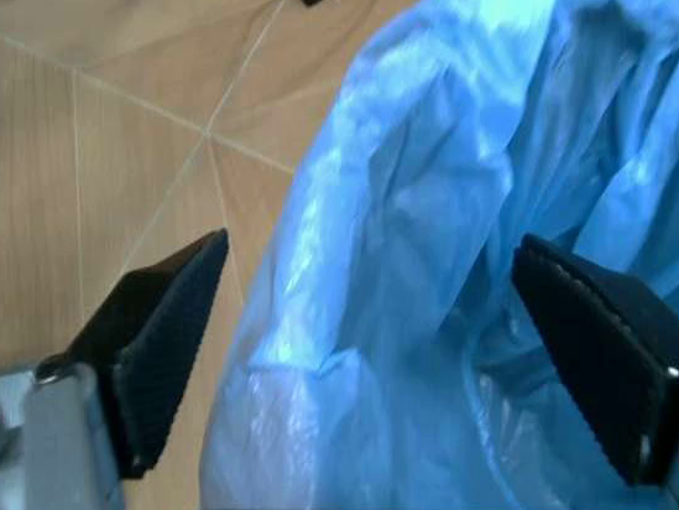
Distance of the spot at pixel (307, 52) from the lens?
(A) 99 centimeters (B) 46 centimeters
B
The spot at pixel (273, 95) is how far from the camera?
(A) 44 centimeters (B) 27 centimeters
A
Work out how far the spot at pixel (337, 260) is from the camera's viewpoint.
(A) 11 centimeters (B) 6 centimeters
A
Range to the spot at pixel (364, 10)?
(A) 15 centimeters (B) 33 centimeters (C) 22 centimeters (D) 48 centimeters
D
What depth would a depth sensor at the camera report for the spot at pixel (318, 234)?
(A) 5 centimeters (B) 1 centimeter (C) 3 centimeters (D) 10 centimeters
D
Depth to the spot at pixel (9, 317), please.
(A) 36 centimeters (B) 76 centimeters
A
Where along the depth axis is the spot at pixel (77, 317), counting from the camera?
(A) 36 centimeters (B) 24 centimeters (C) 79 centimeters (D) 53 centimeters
A
